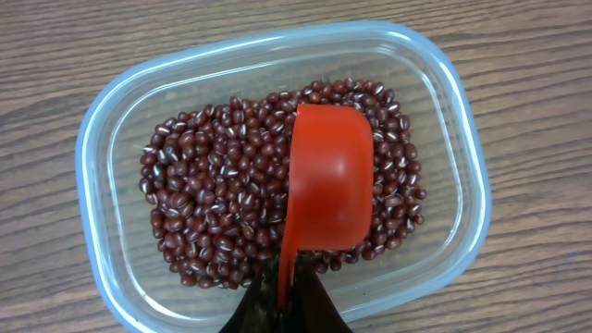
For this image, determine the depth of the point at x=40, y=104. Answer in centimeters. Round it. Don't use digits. Eighteen centimetres.
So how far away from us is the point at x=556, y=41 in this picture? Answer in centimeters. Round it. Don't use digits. Twenty-one centimetres.
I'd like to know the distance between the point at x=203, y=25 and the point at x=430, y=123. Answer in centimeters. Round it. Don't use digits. Sixteen centimetres.
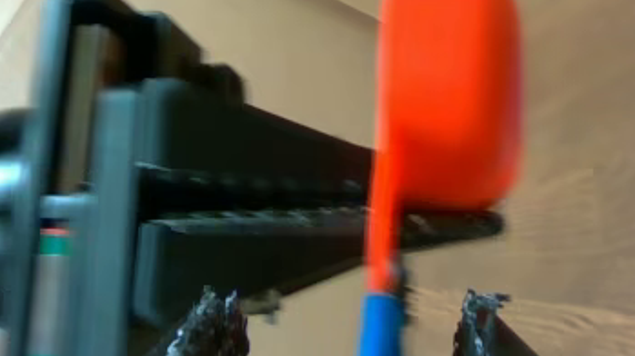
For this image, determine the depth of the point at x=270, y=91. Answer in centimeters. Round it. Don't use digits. Ninety centimetres.
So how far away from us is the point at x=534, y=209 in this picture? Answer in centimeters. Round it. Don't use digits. Fifty-seven centimetres.
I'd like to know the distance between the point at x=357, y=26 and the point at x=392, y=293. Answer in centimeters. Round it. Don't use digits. Eighty-eight centimetres.
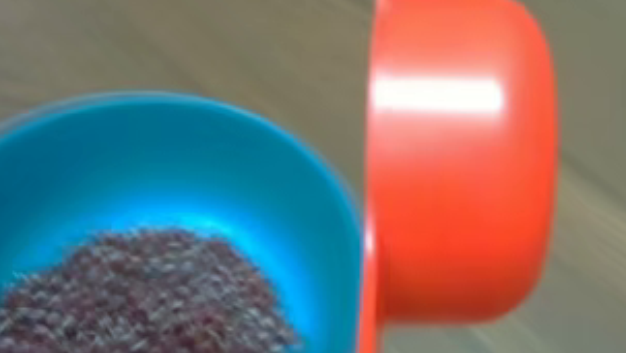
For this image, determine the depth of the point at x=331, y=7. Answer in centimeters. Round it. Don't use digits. Fifty-three centimetres.
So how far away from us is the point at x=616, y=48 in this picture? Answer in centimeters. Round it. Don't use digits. Thirty-nine centimetres.
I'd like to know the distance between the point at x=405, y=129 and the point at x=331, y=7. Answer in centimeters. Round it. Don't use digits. Forty-five centimetres.
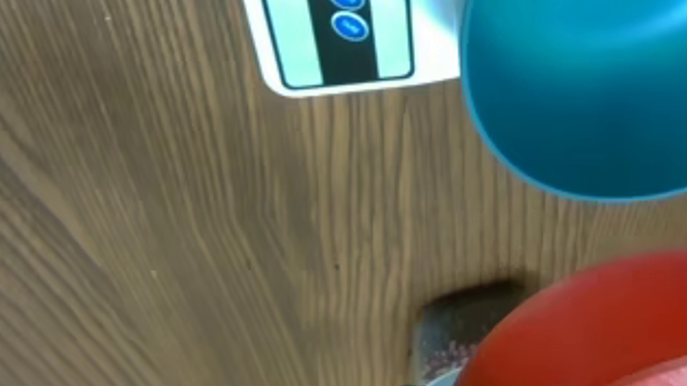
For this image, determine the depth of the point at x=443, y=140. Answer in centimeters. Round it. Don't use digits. Thirty-six centimetres.
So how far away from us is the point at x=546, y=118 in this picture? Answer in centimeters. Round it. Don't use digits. Twenty-six centimetres.
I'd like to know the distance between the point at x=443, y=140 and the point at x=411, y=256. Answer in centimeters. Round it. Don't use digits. Nine centimetres.
